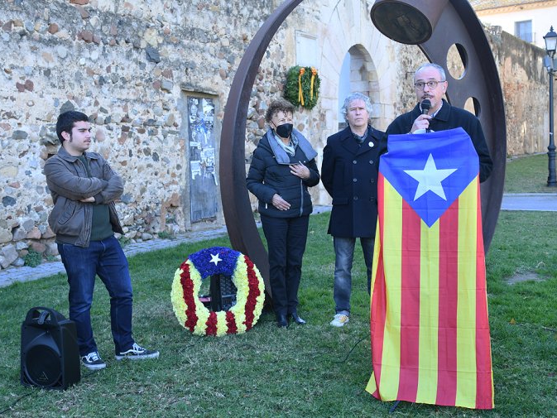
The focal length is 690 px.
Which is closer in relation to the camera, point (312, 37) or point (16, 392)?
point (16, 392)

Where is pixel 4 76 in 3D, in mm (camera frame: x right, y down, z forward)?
(-3296, -1593, 8326)

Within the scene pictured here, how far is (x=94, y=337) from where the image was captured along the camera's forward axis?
17.7 feet

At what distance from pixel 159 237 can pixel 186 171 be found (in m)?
1.26

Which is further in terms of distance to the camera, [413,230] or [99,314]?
[99,314]

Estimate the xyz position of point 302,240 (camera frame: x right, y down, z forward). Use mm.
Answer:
(195, 256, 5638)

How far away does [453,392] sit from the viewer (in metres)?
3.79

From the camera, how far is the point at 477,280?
3.83 meters

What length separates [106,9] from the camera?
31.9 ft

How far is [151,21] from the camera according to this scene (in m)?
10.5

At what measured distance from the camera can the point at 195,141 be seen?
456 inches

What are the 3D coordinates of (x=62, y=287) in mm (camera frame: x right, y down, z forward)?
(-2271, 827, 7281)

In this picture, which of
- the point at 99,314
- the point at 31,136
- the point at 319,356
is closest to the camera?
the point at 319,356

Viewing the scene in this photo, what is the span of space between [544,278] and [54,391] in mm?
5052

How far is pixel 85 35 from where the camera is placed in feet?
30.8

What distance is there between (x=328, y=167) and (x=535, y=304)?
86.5 inches

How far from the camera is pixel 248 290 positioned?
551 cm

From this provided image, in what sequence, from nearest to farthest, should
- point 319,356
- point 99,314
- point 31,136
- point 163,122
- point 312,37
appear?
1. point 319,356
2. point 99,314
3. point 31,136
4. point 163,122
5. point 312,37

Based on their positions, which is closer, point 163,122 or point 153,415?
point 153,415

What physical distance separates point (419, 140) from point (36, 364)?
2.70 metres

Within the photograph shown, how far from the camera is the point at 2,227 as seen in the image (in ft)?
27.4

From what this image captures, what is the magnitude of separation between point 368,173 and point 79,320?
2.38 meters

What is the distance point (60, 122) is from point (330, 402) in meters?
2.44
